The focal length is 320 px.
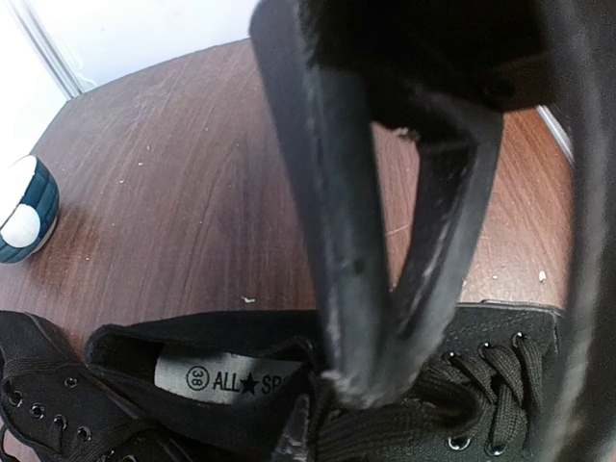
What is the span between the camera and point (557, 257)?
16.7cm

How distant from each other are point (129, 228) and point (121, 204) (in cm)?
3.6

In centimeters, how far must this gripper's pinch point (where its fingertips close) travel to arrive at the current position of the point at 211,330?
5.8

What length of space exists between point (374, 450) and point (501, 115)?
0.11m

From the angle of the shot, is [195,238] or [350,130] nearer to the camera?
[350,130]

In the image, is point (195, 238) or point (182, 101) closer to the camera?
point (195, 238)

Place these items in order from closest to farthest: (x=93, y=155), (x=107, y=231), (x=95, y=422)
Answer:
(x=95, y=422) → (x=107, y=231) → (x=93, y=155)

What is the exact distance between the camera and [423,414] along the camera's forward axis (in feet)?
0.31

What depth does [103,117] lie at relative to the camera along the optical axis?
1.194ft

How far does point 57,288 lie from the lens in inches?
8.67

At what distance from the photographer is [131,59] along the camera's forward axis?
0.48 meters

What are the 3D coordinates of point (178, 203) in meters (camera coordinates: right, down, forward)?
(-0.110, -0.029, 0.241)

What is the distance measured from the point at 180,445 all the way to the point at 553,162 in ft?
1.02

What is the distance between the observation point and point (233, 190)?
0.24 metres

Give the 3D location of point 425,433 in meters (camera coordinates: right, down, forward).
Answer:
(0.037, 0.066, 0.093)

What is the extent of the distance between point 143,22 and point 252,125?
0.39 meters

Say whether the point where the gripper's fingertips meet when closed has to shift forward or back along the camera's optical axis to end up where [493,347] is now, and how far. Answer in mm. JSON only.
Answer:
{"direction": "forward", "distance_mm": 22}

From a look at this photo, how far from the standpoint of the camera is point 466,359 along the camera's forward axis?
0.367 feet

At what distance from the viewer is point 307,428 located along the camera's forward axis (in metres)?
0.07

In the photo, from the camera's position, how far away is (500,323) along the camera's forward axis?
125mm

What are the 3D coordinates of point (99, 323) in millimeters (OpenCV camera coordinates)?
(-158, 61, 195)

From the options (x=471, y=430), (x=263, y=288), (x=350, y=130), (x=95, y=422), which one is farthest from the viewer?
(x=263, y=288)

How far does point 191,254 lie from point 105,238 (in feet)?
0.32

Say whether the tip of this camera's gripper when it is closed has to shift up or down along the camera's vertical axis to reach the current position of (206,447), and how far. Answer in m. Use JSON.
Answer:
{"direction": "down", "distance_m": 0.050}

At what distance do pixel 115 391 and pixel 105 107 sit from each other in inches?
16.54

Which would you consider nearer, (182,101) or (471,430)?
(471,430)

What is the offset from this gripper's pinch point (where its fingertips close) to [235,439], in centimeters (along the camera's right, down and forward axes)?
(-3.1, 2.0, 0.8)
